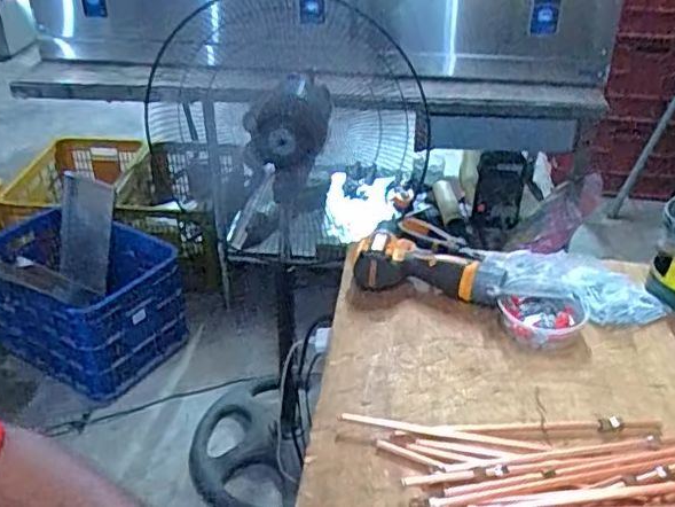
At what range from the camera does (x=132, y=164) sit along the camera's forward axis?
2383 mm

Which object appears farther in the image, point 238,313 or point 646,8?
point 646,8

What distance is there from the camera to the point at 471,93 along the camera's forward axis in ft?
5.60

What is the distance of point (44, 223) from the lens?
6.667ft

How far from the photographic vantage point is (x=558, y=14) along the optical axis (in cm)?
174.3

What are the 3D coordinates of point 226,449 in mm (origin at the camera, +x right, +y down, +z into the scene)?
(-285, 502, 1750)

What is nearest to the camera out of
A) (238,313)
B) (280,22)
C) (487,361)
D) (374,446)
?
(374,446)

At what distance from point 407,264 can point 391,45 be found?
3.180 feet

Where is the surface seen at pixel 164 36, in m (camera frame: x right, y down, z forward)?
(-0.416, -0.522, 1.640)

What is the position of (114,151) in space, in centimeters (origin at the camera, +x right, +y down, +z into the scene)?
(-81.3, -36.9, 248.5)

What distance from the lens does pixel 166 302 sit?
195.3cm

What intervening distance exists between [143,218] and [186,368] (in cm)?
48.0

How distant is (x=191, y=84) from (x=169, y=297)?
1.990ft

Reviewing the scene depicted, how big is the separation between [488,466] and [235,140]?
74.02 inches

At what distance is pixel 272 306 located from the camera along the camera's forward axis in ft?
6.78

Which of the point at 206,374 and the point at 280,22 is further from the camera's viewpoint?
the point at 206,374

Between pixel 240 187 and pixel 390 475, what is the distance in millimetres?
1967

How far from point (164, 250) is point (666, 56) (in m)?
1.88

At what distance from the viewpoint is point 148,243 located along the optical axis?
6.880ft

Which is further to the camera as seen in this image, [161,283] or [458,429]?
[161,283]

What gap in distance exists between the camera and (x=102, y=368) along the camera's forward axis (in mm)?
1932

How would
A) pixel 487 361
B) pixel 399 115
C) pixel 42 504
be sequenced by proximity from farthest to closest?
1. pixel 399 115
2. pixel 487 361
3. pixel 42 504

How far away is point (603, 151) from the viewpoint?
257.9cm
